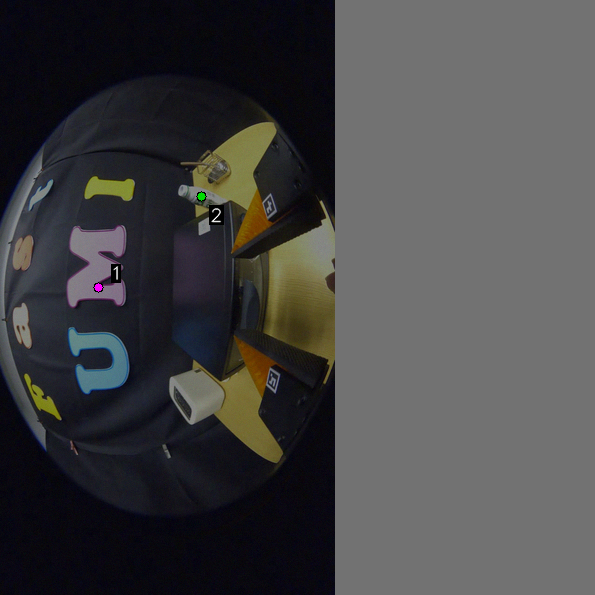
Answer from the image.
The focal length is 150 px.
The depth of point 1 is fifty-eight centimetres.
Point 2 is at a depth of thirty-seven centimetres.
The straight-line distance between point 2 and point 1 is fifty-seven centimetres.
